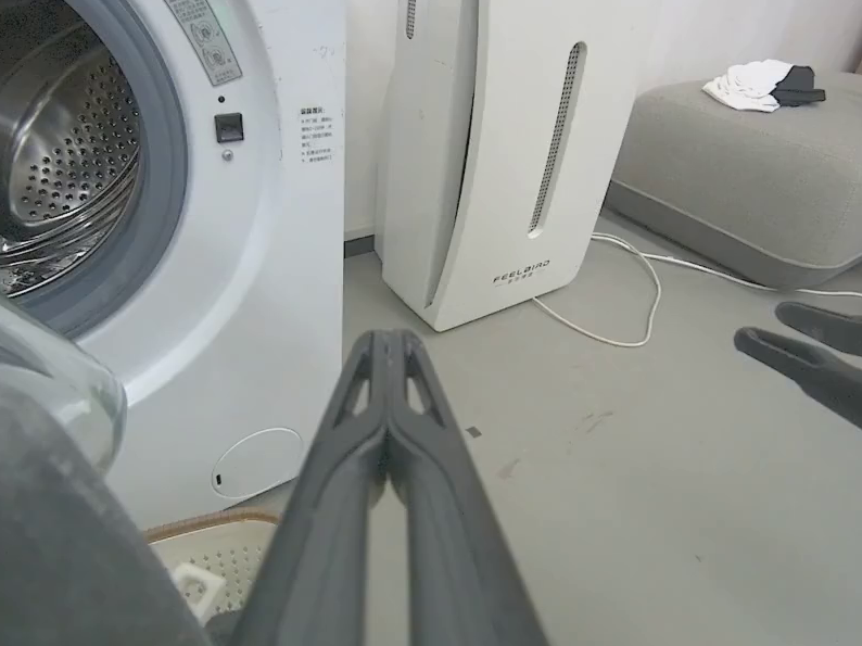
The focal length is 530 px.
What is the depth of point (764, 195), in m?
1.09
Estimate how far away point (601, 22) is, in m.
0.76
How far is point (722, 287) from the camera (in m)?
1.18
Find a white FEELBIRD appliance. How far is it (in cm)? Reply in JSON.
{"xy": [512, 85], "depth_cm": 73.1}
